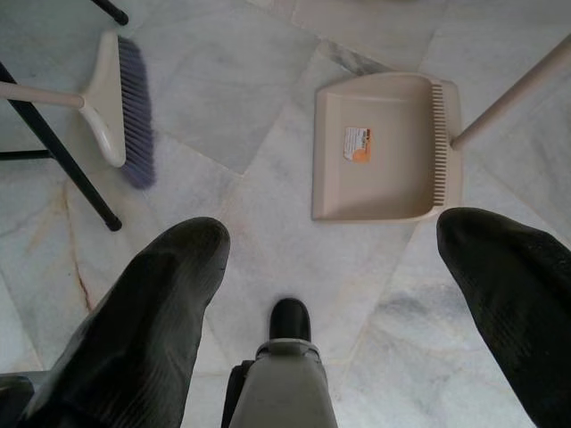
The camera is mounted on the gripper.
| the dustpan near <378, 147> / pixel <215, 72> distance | 35.0 centimeters |
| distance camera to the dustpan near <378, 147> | 65.7 centimeters |
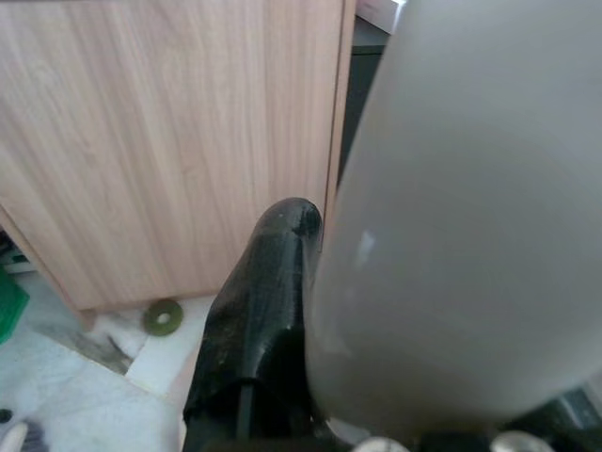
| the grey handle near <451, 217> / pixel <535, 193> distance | 1.7 centimeters |
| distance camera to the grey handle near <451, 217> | 7.8 centimeters |
